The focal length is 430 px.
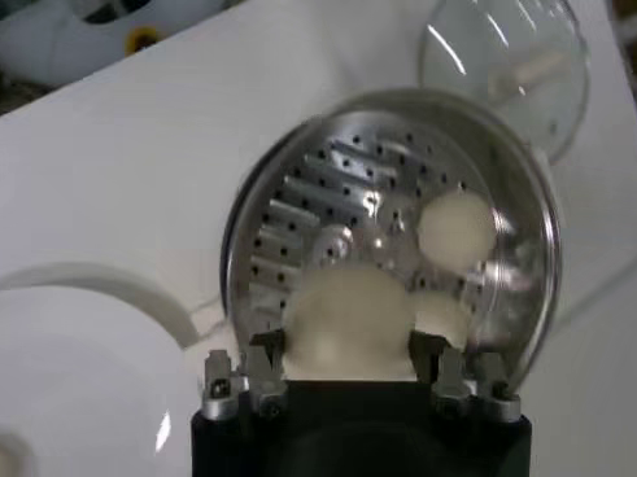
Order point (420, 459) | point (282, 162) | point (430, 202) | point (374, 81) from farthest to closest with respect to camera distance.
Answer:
point (374, 81)
point (430, 202)
point (282, 162)
point (420, 459)

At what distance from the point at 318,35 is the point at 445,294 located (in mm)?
340

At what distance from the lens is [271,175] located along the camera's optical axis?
358mm

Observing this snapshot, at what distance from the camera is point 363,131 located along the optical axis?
1.268 feet

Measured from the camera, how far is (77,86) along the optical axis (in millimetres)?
446

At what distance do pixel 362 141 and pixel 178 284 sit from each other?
0.881 ft

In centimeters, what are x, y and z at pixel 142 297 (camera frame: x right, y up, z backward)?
(-20.0, -6.7, -48.5)

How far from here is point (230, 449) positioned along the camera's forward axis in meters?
0.130

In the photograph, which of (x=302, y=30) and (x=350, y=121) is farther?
(x=302, y=30)

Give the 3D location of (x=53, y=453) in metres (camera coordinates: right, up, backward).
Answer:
(-0.293, -0.238, -0.471)

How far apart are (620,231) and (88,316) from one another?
30.82 inches

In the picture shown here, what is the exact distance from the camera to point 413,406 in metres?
0.154

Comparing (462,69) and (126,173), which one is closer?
(126,173)

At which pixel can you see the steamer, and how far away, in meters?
[336,208], 0.389 meters

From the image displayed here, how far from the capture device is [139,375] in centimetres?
48.3

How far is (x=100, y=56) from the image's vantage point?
909mm

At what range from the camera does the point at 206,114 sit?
48.5 centimetres

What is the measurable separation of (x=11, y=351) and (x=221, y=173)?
0.952 ft
